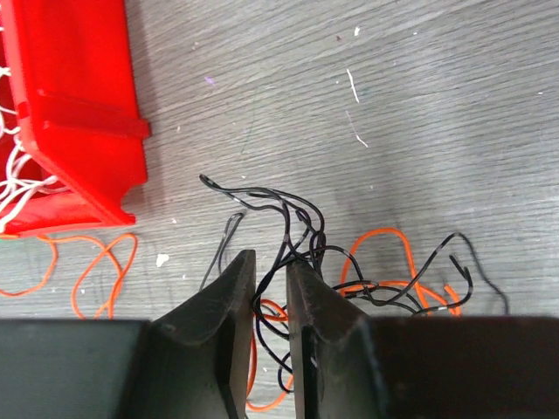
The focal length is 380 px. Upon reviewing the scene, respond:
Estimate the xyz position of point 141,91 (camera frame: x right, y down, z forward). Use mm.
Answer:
(-86, -74, 235)

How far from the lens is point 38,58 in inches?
6.76

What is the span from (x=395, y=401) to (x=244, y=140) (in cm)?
18.6

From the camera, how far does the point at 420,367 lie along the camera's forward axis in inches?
1.25

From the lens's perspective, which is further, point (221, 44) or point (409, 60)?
point (221, 44)

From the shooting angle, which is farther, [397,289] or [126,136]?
[126,136]

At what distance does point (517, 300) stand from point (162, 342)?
0.161 metres

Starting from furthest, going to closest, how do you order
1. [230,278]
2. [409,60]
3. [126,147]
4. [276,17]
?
[126,147] → [276,17] → [409,60] → [230,278]

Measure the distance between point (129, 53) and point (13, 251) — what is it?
19.7 cm

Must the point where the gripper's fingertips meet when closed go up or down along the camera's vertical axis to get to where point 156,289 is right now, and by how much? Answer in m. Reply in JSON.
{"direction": "down", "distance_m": 0.031}

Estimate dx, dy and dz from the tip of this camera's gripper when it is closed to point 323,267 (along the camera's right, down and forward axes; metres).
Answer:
(0.026, 0.010, 0.043)

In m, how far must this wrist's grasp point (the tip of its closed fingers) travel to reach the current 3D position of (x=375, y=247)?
0.058

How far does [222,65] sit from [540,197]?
0.543ft

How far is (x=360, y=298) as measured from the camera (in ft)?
0.606

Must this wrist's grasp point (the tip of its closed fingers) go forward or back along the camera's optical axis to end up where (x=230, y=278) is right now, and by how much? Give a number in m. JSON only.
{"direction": "back", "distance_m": 0.038}

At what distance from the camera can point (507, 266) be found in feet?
0.513

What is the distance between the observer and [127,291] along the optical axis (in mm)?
254

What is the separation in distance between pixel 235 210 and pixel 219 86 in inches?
2.74

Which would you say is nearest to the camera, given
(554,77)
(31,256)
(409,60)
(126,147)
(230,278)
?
(230,278)

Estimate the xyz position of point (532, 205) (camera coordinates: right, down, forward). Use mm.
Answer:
(101, -2, 151)

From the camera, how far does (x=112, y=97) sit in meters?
0.213

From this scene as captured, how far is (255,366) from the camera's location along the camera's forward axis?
211 millimetres

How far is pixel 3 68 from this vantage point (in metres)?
0.254

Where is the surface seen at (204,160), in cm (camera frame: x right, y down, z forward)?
(-4.3, -2.8, 21.8)

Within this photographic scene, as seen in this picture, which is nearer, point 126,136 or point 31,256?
point 126,136

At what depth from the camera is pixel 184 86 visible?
0.726 ft

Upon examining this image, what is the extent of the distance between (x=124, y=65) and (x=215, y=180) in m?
0.092
